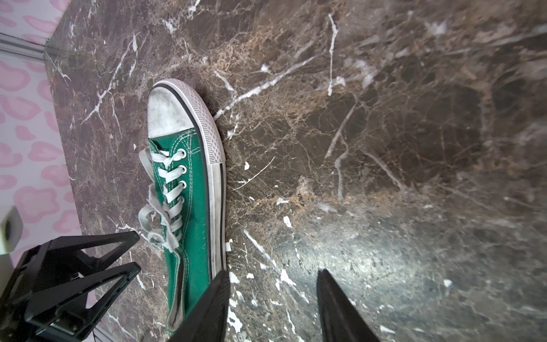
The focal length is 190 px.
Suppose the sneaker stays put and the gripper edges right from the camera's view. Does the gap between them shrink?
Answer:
No
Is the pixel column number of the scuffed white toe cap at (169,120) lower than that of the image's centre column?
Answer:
Yes
